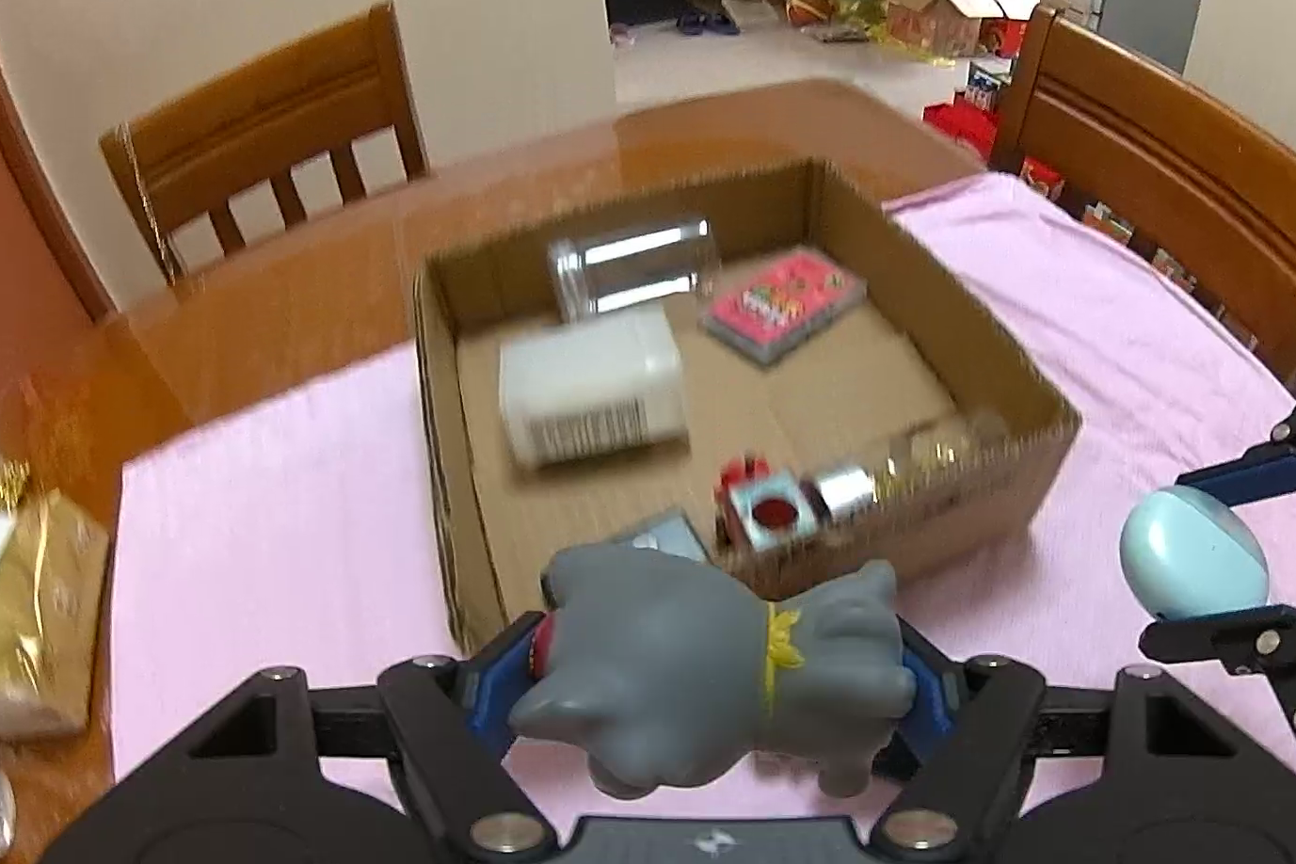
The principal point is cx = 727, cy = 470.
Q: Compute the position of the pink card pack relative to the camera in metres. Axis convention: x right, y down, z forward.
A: (0.051, -0.096, 0.392)
